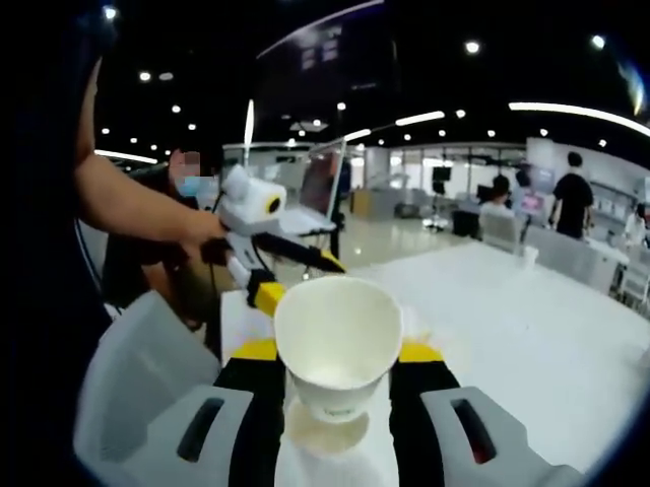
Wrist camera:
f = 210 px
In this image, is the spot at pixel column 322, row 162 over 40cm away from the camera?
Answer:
yes
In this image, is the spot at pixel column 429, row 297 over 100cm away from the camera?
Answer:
no
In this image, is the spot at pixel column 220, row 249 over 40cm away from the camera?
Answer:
no
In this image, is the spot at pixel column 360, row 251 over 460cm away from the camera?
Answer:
no
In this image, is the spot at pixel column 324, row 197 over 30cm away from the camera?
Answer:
yes
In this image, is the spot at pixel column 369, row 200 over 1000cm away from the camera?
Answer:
no
